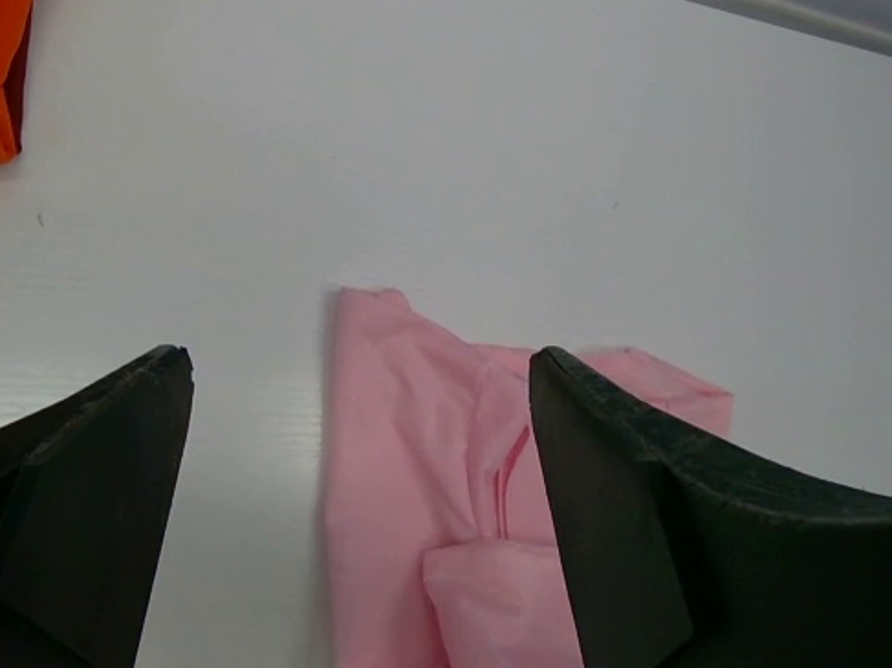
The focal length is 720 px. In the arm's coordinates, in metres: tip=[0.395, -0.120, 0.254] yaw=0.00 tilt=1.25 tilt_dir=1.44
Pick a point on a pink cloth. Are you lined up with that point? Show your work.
Pink cloth: at (451, 615)
Going straight down, the gripper lands at: (205, 458)
Offset right in the picture ~ 0.132 m
Offset up in the picture ~ -0.078 m
Picture right, in the arm's axes = (cos(yaw), sin(yaw)) = (cos(0.00), sin(0.00)) = (1.000, 0.000)
Picture up, in the arm's axes = (-sin(yaw), cos(yaw)) = (0.000, 1.000)
Move = offset right * picture right + offset up * picture up = 0.132 * (1.000, 0.000) + (-0.078) * (0.000, 1.000) = (0.132, -0.078) m
New position = tip + move = (0.395, -0.120) + (0.132, -0.078) = (0.527, -0.198) m
Length of the move = sqrt(0.132**2 + (-0.078)**2) = 0.153 m
Lined up (within 0.02 m)? 0.153 >= 0.02, so no
